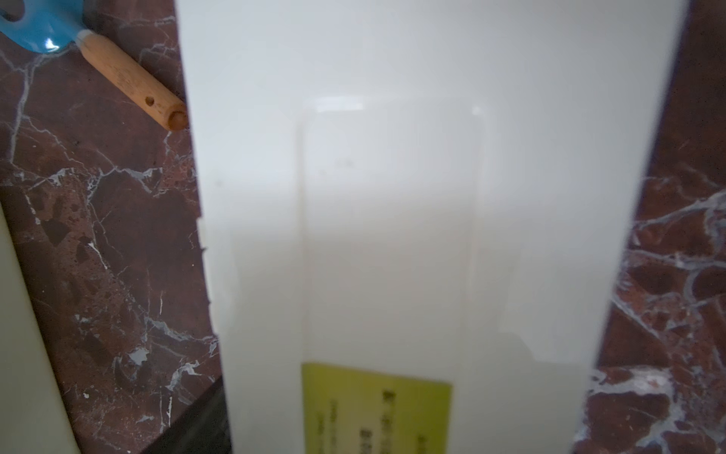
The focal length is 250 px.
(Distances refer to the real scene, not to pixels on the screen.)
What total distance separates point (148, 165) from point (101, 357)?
0.575ft

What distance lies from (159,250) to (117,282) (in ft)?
0.175

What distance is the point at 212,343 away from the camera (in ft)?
0.701

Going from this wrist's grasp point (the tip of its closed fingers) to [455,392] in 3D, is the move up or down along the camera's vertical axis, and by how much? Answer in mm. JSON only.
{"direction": "up", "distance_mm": 18}

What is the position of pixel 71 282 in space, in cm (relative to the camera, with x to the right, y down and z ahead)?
(-26.0, 4.6, 23.4)

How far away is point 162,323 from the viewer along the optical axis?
0.221 metres

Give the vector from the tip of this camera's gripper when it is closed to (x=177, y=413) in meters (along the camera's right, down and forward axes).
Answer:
(-0.158, 0.103, 0.131)

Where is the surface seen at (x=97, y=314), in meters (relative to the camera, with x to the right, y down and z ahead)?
(-0.235, 0.073, 0.232)

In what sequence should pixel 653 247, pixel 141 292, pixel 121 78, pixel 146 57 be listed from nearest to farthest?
pixel 653 247, pixel 121 78, pixel 146 57, pixel 141 292

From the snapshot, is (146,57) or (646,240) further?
(146,57)

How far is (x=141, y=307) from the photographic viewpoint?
0.731ft

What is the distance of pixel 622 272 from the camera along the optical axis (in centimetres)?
15.8

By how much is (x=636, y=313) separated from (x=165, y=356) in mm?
352

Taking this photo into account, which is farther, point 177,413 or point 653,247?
point 177,413

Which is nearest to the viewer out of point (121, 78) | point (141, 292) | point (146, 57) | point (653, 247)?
point (653, 247)

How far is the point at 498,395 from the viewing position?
0.177 ft

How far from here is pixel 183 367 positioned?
0.221 meters

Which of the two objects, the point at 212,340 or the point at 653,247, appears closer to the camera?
the point at 653,247

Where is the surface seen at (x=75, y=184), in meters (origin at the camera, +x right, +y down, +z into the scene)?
(-0.244, -0.036, 0.223)

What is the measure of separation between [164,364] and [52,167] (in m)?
0.191

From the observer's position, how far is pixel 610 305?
0.161m

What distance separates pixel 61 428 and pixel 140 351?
115 millimetres

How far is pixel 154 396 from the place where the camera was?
0.755ft

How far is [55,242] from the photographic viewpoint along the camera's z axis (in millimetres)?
233

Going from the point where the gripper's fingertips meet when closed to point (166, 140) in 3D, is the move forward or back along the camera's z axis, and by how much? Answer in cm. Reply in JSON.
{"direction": "forward", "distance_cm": 10.8}

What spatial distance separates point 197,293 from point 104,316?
10.2 centimetres

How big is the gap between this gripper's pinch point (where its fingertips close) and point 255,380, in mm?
47
